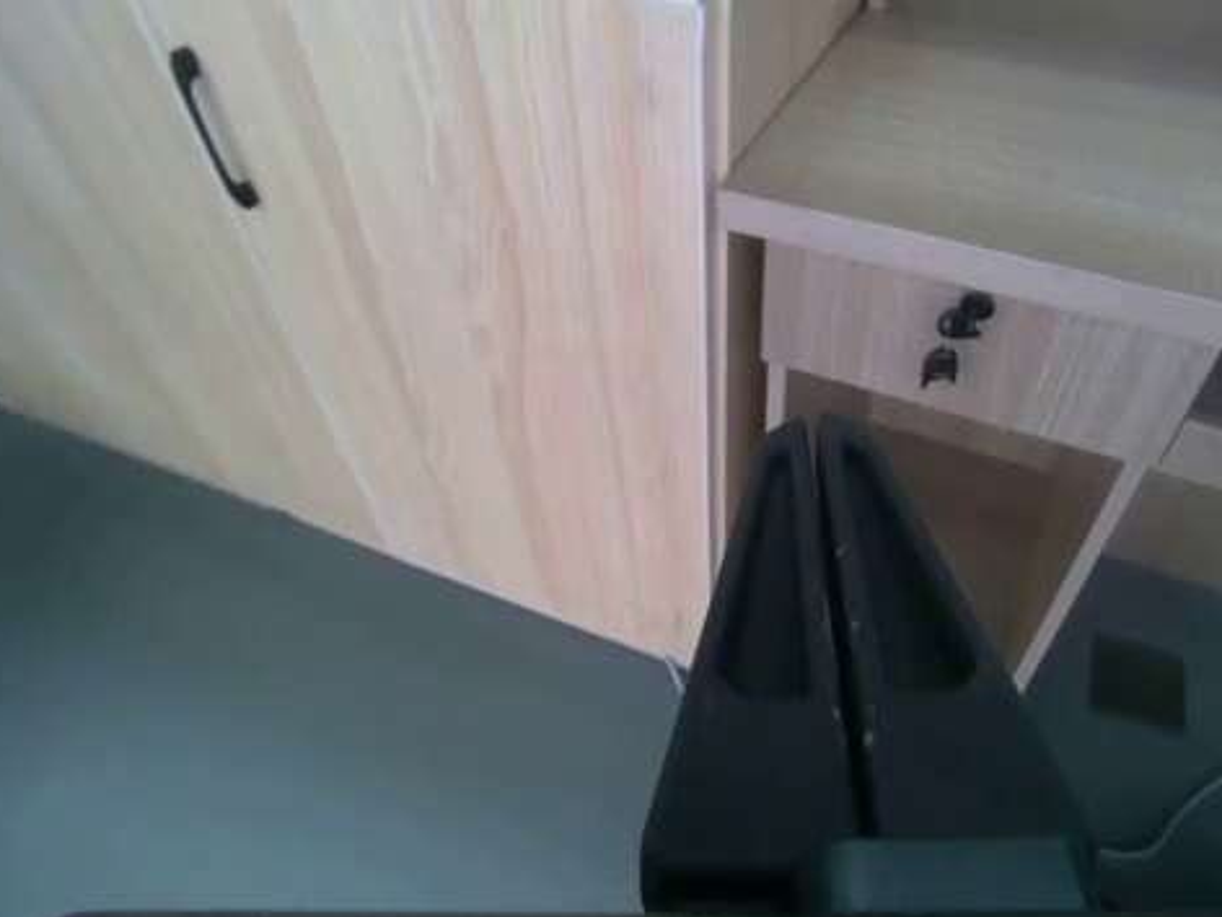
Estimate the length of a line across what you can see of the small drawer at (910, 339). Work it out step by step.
Real size ≈ 26.8 cm
Endpoints: (765, 303), (1170, 404)
Size in pixels = √((1170 - 765)² + (404 - 303)²) = 417 px
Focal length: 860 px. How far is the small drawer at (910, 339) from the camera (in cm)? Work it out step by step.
Depth = focal length · real size / size in pixels = 860 · 26.8 / 417 = 55.3 cm
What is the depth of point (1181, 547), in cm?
117.6
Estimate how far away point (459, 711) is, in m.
1.042
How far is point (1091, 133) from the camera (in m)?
0.582
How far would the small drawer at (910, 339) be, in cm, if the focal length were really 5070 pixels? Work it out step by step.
Depth = focal length · real size / size in pixels = 5070 · 26.8 / 417 = 325.8 cm
